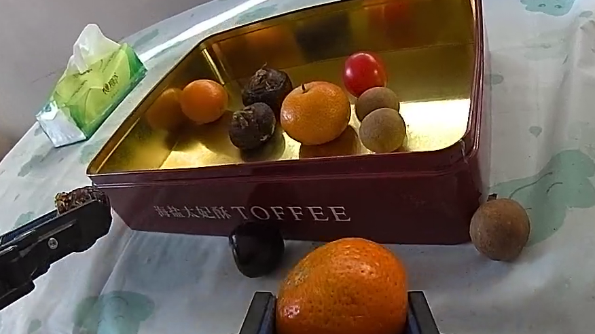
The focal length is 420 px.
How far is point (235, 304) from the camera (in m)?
0.188
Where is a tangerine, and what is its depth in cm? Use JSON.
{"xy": [342, 304], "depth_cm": 10.2}
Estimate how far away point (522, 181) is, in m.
0.184
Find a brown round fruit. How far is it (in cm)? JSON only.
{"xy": [497, 227], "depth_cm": 14.9}
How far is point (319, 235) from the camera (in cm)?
19.6
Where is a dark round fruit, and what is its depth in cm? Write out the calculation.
Pixel: (256, 243)
Edges: (249, 221), (266, 274)
Size in the image = √((266 − 249)² + (274 − 221)²) = 56 px
True size ≈ 2.6 cm
Distance = focal length × true size ÷ size in the image = 420 × 2.6 ÷ 56 = 19.5 cm
